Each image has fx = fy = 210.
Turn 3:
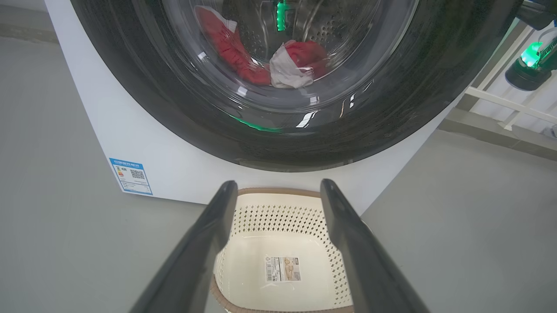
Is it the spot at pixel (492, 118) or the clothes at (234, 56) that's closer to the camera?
The clothes at (234, 56)

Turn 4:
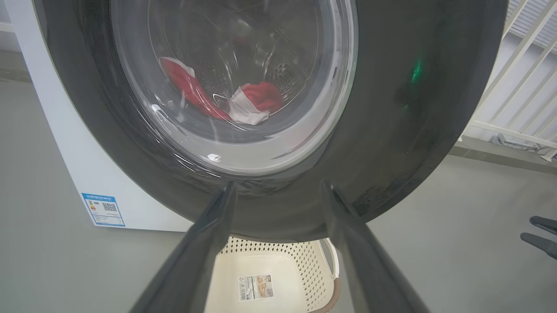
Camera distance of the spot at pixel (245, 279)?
48.3 cm

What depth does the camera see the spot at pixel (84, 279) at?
42.2 cm

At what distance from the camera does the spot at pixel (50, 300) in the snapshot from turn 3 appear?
34.0 cm

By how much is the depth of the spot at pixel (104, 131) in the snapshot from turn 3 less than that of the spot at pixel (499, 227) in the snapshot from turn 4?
43.1 cm

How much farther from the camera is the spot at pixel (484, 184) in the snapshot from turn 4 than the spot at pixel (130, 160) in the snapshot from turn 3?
61.1 cm

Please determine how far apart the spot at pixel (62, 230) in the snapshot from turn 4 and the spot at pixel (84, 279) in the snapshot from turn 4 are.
15.9 cm

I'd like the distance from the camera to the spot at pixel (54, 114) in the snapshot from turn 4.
33.0 cm

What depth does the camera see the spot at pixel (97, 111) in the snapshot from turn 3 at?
34.8 cm

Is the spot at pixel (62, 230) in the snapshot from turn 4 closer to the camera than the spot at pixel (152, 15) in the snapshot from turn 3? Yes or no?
No

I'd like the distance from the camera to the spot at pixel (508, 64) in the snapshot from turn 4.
104.7 cm

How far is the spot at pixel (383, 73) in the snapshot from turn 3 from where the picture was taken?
27.6 cm

